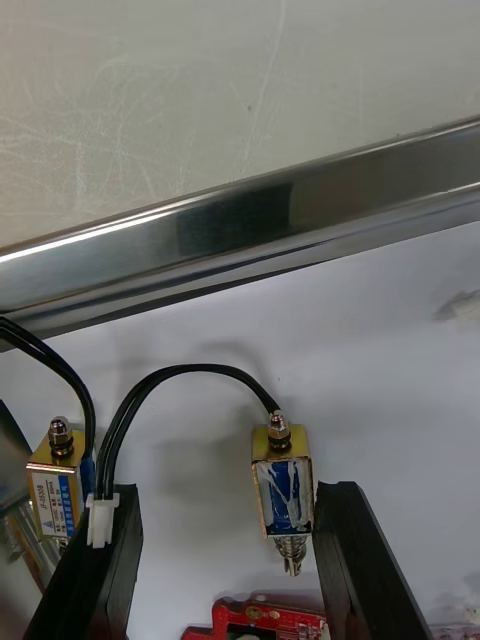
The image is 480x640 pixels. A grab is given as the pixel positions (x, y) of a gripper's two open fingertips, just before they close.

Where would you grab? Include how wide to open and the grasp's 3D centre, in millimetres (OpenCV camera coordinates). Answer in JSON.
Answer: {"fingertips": [[217, 485], [341, 481]], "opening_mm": 38, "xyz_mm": [15, 52, 118]}

